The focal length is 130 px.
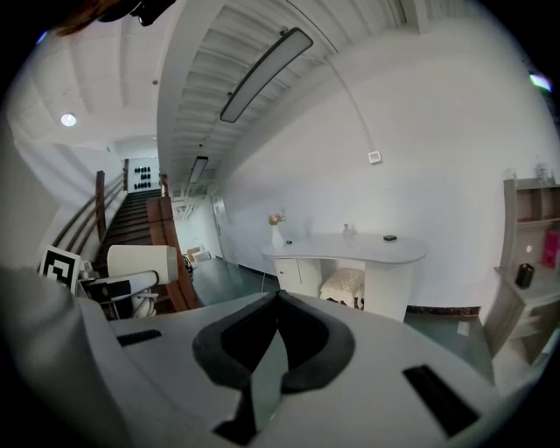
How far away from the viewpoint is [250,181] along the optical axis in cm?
204.7

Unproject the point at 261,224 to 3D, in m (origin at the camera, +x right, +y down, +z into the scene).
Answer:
(-0.290, -0.003, 2.053)

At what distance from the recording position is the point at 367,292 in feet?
2.211

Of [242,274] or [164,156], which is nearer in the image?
[164,156]

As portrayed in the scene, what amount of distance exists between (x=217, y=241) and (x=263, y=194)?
2.876 m

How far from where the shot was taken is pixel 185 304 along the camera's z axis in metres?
0.687

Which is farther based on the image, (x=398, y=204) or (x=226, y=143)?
(x=226, y=143)

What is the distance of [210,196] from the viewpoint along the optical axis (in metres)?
3.705

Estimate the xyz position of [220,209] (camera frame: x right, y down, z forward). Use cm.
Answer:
(-155.1, -39.4, 325.7)

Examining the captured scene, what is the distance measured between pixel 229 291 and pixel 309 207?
1.791 m

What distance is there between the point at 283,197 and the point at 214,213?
9.279 ft

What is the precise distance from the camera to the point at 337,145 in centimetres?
101.7

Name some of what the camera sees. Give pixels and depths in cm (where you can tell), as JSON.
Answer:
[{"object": "hair dryer", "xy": [141, 262]}, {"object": "table", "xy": [350, 253], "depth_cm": 66.1}]

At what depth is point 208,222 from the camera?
427.3 cm

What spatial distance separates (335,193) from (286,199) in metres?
0.613

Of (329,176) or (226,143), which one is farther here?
(226,143)

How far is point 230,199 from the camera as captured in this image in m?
2.698

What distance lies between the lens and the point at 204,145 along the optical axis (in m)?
1.997
